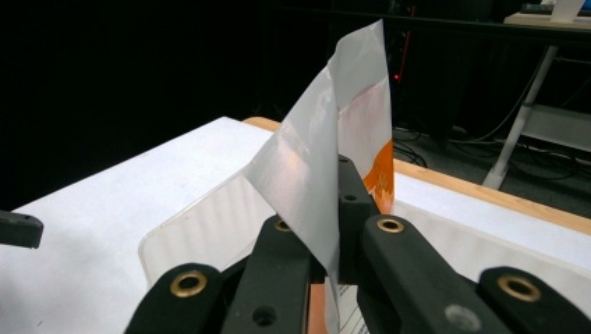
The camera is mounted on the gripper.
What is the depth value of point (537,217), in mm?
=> Around 342 mm.
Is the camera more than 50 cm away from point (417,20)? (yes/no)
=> Yes
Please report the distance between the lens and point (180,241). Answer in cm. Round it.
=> The depth is 20 cm.
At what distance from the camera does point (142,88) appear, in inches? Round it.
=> I'd say 41 in.
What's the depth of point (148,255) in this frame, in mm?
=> It's roughly 184 mm from the lens.
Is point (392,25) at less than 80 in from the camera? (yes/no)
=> Yes
